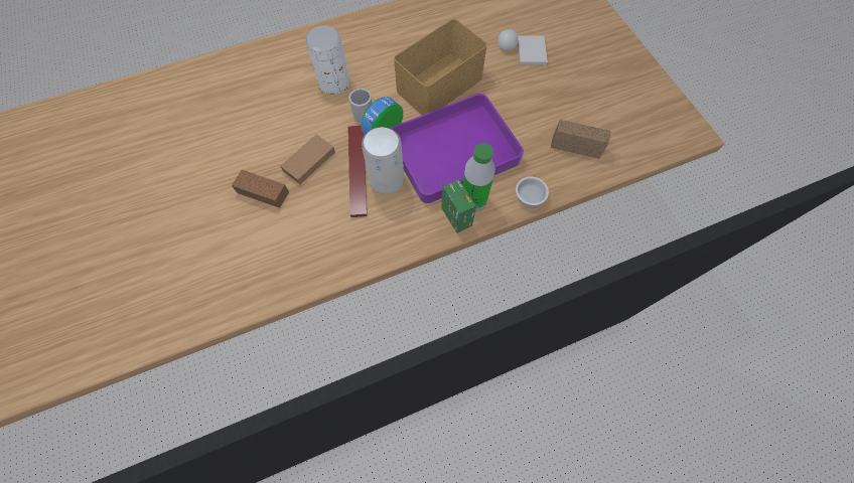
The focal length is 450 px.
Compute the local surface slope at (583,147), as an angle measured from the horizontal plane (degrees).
90
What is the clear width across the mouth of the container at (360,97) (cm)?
3.7
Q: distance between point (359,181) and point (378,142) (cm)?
12.1
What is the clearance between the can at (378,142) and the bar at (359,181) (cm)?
0.8
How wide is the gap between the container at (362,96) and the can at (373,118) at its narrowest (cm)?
2.6
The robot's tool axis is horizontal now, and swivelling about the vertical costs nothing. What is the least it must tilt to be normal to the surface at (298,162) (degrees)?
90
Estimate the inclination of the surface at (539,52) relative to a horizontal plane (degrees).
0
